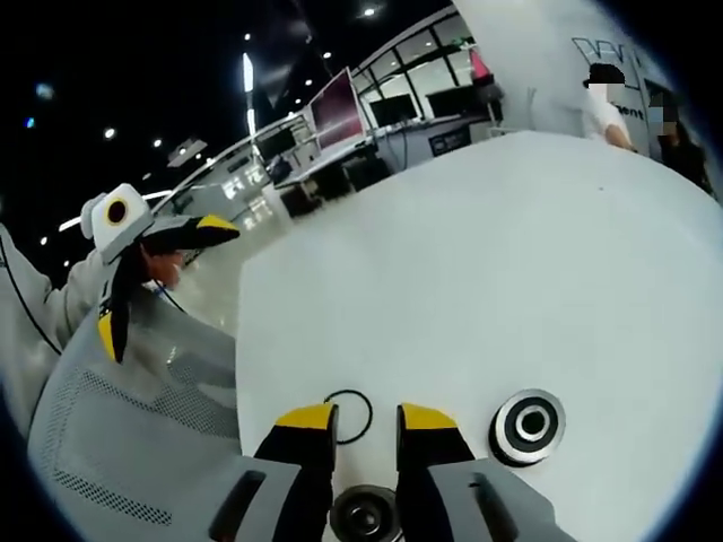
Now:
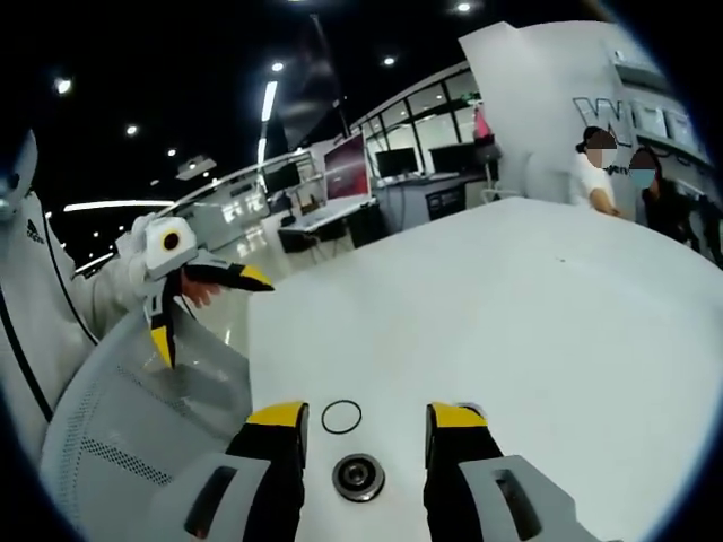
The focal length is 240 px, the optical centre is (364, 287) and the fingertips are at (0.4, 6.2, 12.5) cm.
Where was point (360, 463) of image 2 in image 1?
[368, 501]
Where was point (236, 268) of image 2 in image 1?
[193, 222]
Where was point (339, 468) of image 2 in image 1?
[338, 507]
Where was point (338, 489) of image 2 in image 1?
[339, 537]
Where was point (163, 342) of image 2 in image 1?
[106, 330]
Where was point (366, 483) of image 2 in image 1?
[380, 533]
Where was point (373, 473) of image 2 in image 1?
[389, 519]
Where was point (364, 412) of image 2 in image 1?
[374, 406]
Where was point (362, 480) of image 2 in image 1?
[374, 528]
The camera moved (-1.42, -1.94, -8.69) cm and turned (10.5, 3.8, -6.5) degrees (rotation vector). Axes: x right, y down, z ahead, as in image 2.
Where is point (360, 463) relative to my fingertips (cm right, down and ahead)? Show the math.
Same point in image 1: (368, 501)
Lens distortion: too large to triangulate
Estimated depth ≈ 15.4 cm
Right of the camera ≈ -0.3 cm
Down from the camera ≈ 14.1 cm
From the fingertips = (right, down, depth) − fingertips = (-0.3, 14.1, 15.4) − (0.4, 6.2, 12.5) = (-0.7, 7.9, 2.9) cm
Between the fingers? no
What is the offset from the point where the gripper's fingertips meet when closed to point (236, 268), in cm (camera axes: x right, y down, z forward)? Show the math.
Same point in image 1: (193, 222)
Lens distortion: too large to triangulate
Estimated depth ≈ 27.5 cm
Right of the camera ≈ -16.3 cm
Down from the camera ≈ -2.4 cm
From the fingertips = (right, down, depth) − fingertips = (-16.3, -2.4, 27.5) − (0.4, 6.2, 12.5) = (-16.7, -8.6, 15.0) cm
Between the fingers? no
